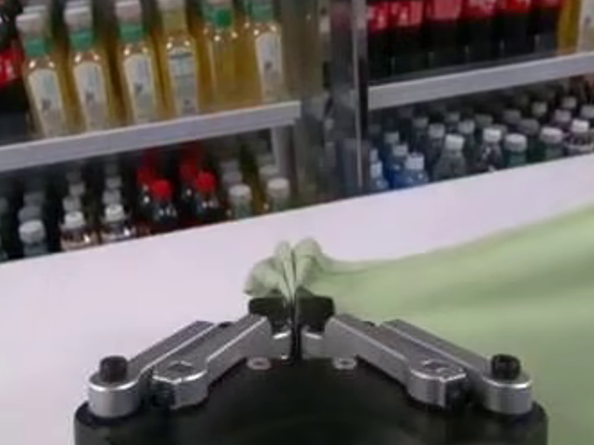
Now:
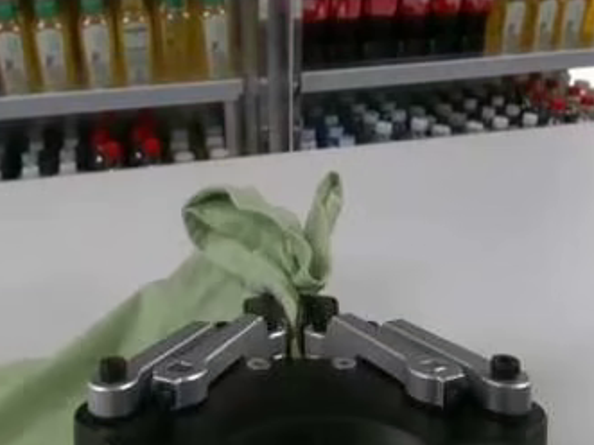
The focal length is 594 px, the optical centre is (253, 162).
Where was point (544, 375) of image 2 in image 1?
out of view
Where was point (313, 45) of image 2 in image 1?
[374, 58]
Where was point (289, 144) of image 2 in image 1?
[355, 171]
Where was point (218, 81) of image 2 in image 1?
[273, 105]
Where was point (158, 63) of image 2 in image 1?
[207, 90]
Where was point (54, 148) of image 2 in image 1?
[97, 190]
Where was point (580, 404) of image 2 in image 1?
out of view
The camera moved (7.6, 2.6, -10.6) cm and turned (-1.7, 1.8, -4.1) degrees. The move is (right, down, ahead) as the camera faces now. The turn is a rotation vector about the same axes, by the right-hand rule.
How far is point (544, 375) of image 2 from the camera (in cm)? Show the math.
Match in image 1: out of view, so can't triangulate
Estimated depth ≈ 32.9 cm
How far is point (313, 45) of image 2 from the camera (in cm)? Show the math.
Match in image 1: (374, 58)
Lens distortion: small
Without the rotation = (374, 58) rotated by (1.7, -1.8, 4.1) degrees = (363, 49)
Shift in x = 363 − 313 = 50 px
Pixels from centre = 363 − 253 = 110 px
Depth = (focal length × move right − pixels from centre × move ahead) ÷ shift = (594 × 7.6 − 110 × (-10.6)) ÷ 50 = (4514.4 − (-1166)) ÷ 50 = 5680.4 ÷ 50 = 113.6 cm
